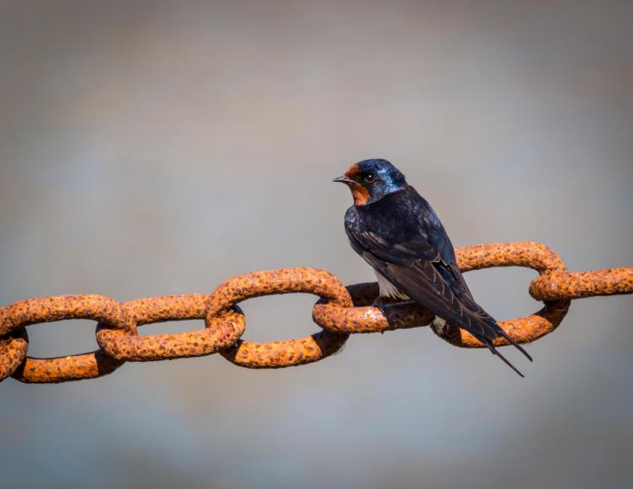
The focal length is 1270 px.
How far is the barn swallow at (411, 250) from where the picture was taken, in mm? Maybe 691 millimeters.
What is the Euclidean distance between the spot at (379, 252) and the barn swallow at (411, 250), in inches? The distance is about 0.7 inches.
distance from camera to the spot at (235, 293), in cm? I'd say 57.7 centimeters.
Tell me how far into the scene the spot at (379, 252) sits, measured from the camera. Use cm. Roughly 69.7 centimeters from the viewpoint.
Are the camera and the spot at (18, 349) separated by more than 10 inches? yes
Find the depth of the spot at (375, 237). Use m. Looks like 0.709 meters.
